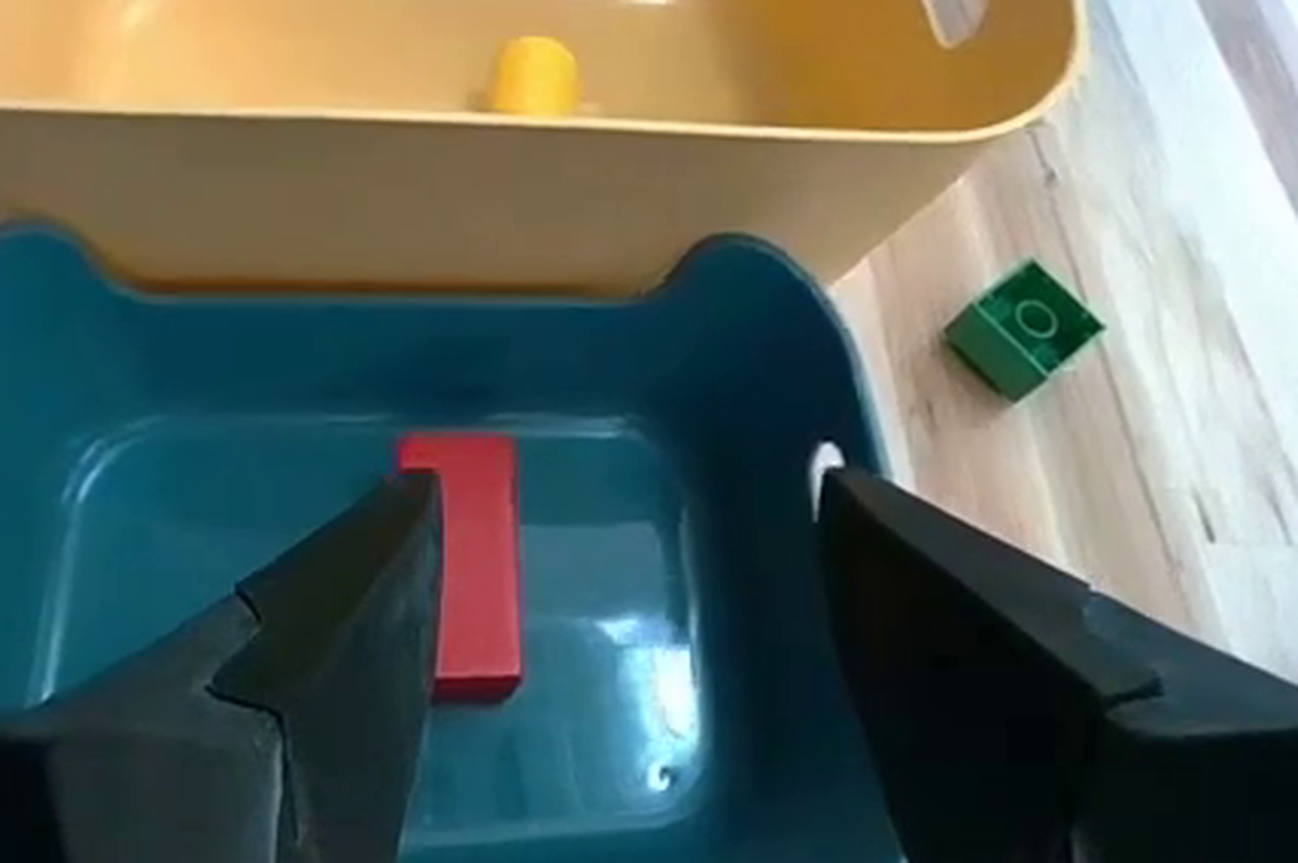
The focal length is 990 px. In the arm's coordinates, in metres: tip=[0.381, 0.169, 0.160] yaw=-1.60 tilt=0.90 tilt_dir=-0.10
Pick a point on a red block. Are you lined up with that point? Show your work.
Red block: pixel (481, 663)
Where the gripper would land if it went straight down: (522, 741)
Offset right in the image: about -0.011 m
Offset up in the image: about 0.012 m
Image right, in the arm's axes = (cos(yaw), sin(yaw)) = (cos(-1.60), sin(-1.60)) = (-0.029, -1.000)
Image up, in the arm's axes = (-sin(yaw), cos(yaw)) = (1.000, -0.029)
Move = offset right * image right + offset up * image up = -0.011 * (-0.029, -1.000) + 0.012 * (1.000, -0.029) = (0.012, 0.011) m
Goal = tip + move = (0.381, 0.169) + (0.012, 0.011) = (0.393, 0.180) m
Length of the move = sqrt(0.012^2 + 0.011^2) = 0.016 m
Lined up (within 0.02 m)? 0.016 < 0.02, so yes
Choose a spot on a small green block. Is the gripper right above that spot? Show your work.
Small green block: pixel (1022, 329)
Where the gripper would land if it went straight down: (522, 741)
Offset right in the image: about 0.152 m
Offset up in the image: about 0.117 m
Image right, in the arm's axes = (cos(yaw), sin(yaw)) = (cos(-1.60), sin(-1.60)) = (-0.029, -1.000)
Image up, in the arm's axes = (-sin(yaw), cos(yaw)) = (1.000, -0.029)
Move = offset right * image right + offset up * image up = 0.152 * (-0.029, -1.000) + 0.117 * (1.000, -0.029) = (0.113, -0.155) m
Goal = tip + move = (0.381, 0.169) + (0.113, -0.155) = (0.494, 0.014) m
Length of the move = sqrt(0.113^2 + (-0.155)^2) = 0.192 m
Lined up (within 0.02 m)? 0.192 >= 0.02, so no
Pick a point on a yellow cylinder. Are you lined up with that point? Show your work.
Yellow cylinder: pixel (536, 71)
Where the gripper would land if it went straight down: (522, 741)
Offset right in the image: about 0.000 m
Offset up in the image: about 0.194 m
Image right, in the arm's axes = (cos(yaw), sin(yaw)) = (cos(-1.60), sin(-1.60)) = (-0.029, -1.000)
Image up, in the arm's axes = (-sin(yaw), cos(yaw)) = (1.000, -0.029)
Move = offset right * image right + offset up * image up = 0.000 * (-0.029, -1.000) + 0.194 * (1.000, -0.029) = (0.194, -0.006) m
Goal = tip + move = (0.381, 0.169) + (0.194, -0.006) = (0.575, 0.163) m
Length of the move = sqrt(0.194^2 + (-0.006)^2) = 0.194 m
Lined up (within 0.02 m)? 0.194 >= 0.02, so no
